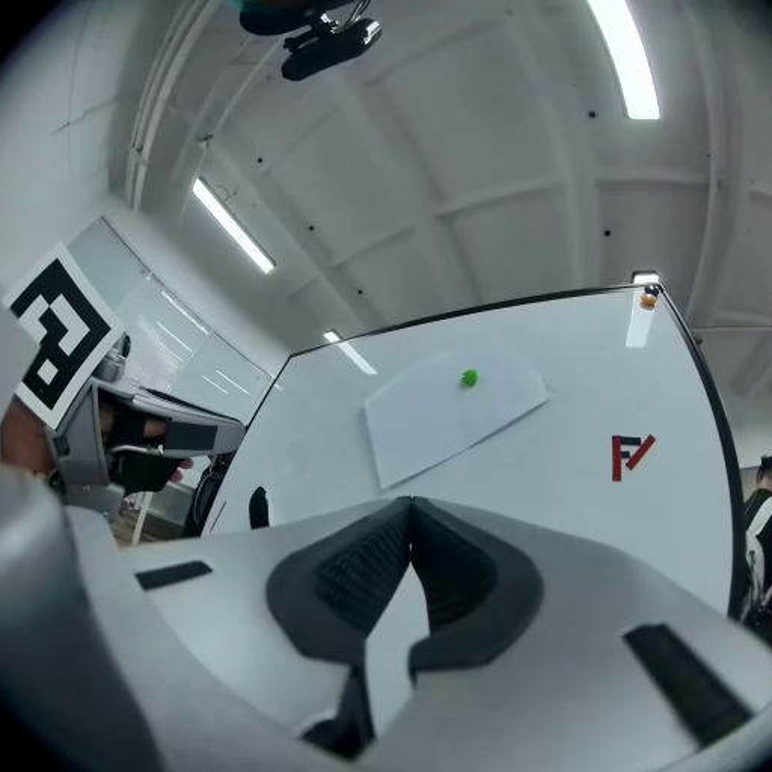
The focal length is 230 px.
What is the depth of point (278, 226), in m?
2.403
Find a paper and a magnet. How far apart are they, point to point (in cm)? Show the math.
Paper: pixel (445, 410), depth ≈ 38.2 cm
Magnet: pixel (471, 379), depth ≈ 38.5 cm
Offset across the image ≈ 7.1 cm
Depth offset = 38.5 - 38.2 = 0.3 cm
Total distance = √(offset across the image² + depth offset²) = √(7.1² + 0.3²) = 7.1 cm
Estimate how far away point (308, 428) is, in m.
0.553
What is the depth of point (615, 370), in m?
0.268
